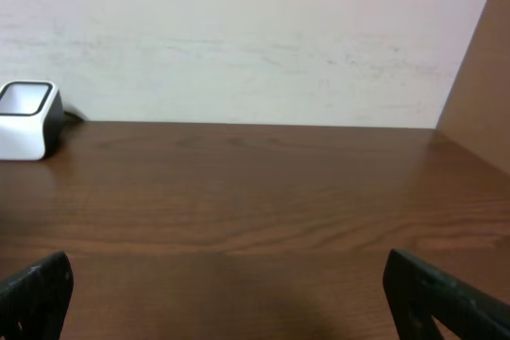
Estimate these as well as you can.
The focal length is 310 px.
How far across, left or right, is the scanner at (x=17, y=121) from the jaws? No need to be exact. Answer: About 11in left.
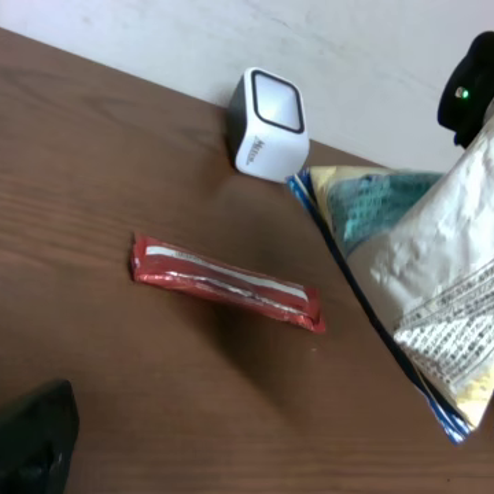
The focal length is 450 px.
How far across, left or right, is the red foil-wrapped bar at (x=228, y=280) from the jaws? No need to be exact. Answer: About 2in left.
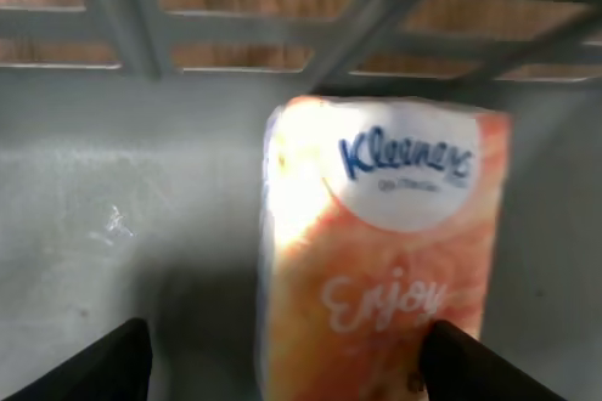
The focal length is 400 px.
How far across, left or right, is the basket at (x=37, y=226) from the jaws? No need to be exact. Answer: About 2in left.
